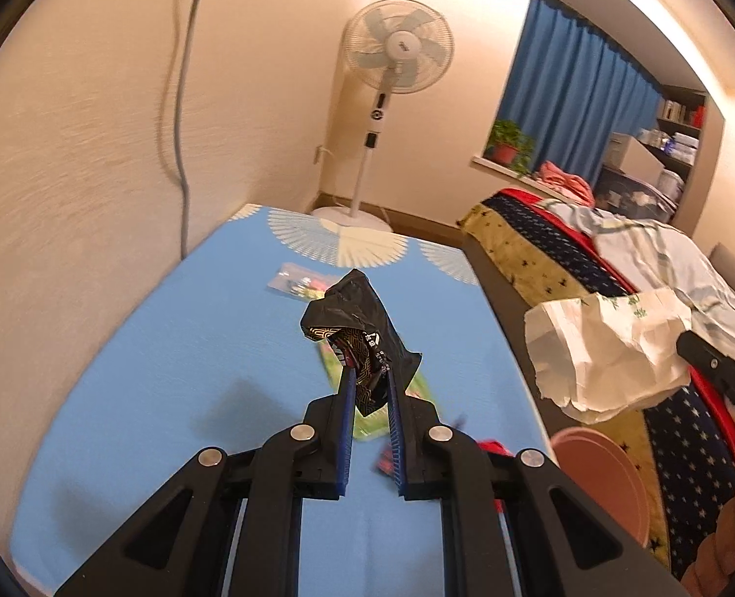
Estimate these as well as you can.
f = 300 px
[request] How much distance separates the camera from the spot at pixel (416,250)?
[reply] roughly 0.555 metres
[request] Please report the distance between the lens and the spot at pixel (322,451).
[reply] roughly 0.071 metres
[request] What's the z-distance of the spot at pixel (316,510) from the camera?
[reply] roughly 0.172 metres
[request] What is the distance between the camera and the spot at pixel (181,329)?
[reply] roughly 0.268 metres
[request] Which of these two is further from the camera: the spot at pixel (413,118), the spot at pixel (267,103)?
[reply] the spot at pixel (413,118)
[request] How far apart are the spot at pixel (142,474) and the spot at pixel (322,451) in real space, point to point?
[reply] roughly 0.192 metres
